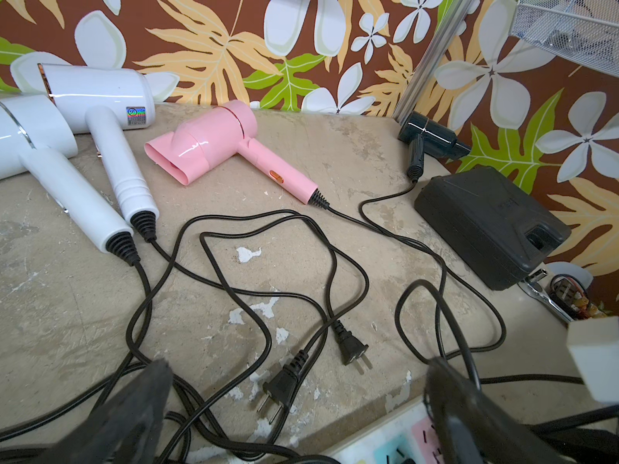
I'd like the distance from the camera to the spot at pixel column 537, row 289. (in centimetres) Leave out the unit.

43.4

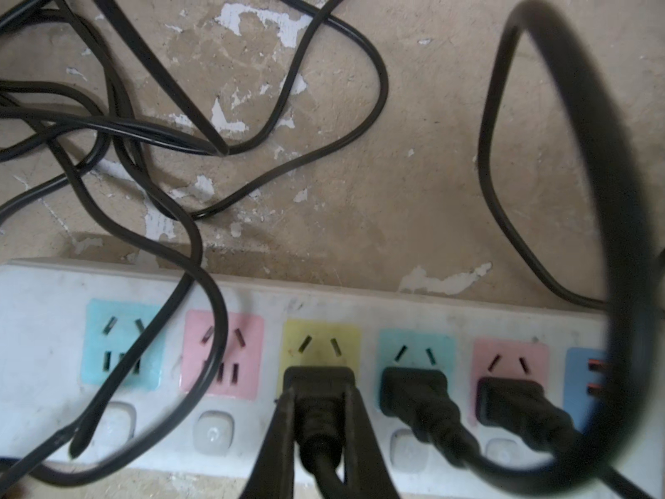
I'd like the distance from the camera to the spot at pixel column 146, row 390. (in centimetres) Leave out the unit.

11.3

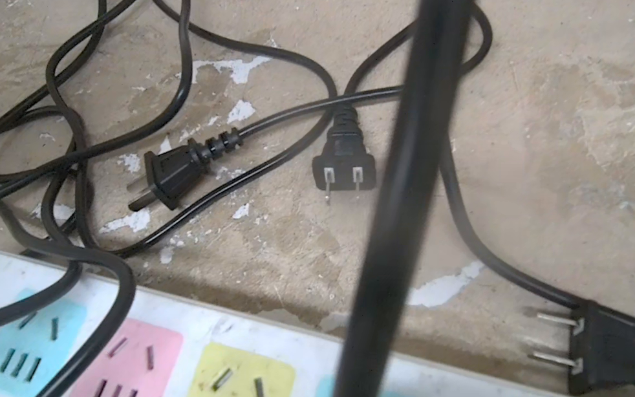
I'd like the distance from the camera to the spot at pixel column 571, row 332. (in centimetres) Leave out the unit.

14.9

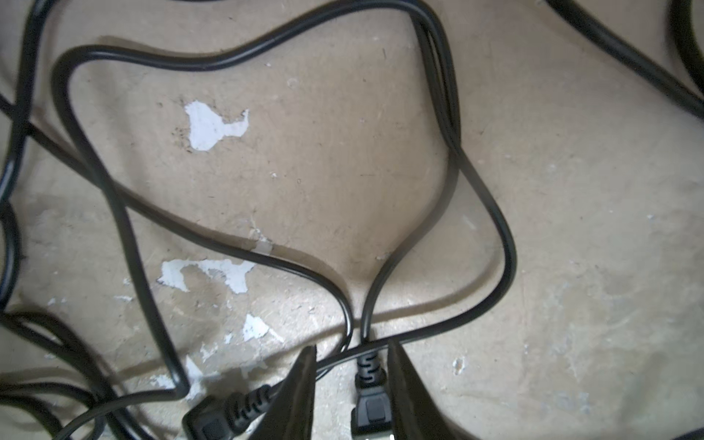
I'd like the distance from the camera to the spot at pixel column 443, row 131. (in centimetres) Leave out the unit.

11.1

